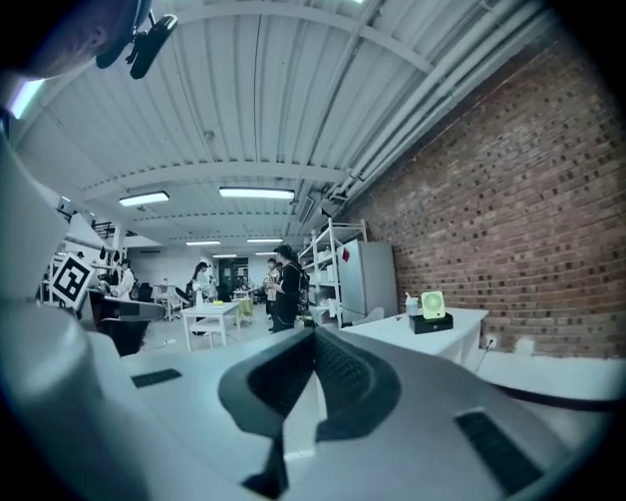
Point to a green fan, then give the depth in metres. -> <434, 305>, 0.8 m
